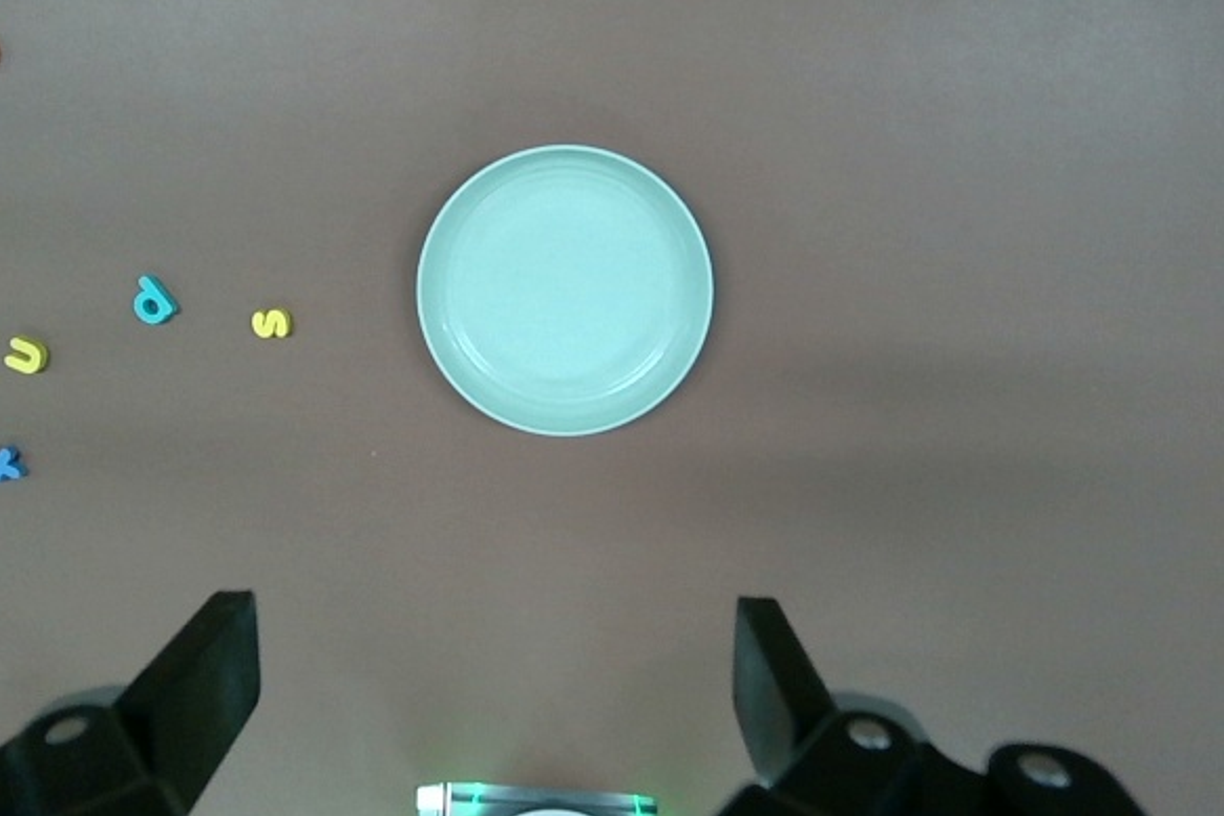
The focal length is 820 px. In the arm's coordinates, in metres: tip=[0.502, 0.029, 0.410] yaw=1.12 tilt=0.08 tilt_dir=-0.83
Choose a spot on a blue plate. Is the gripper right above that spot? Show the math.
Blue plate: pixel (563, 273)
Where the gripper would land: (553, 295)
Gap right in the picture ≈ 0.007 m
Gap up in the picture ≈ 0.015 m
Picture right, in the arm's axes = (cos(yaw), sin(yaw)) = (cos(1.12), sin(1.12)) = (0.436, 0.900)
Picture up, in the arm's axes = (-sin(yaw), cos(yaw)) = (-0.900, 0.436)
Move = gap right × picture right + gap up × picture up = 0.007 × (0.436, 0.900) + 0.015 × (-0.900, 0.436) = (-0.010, 0.013) m
Goal = tip + move = (0.502, 0.029) + (-0.010, 0.013) = (0.492, 0.042) m
Length of the move = √((-0.010)² + 0.013²) = 0.016 m
Lined up (within 0.02 m)? 0.016 < 0.02, so yes
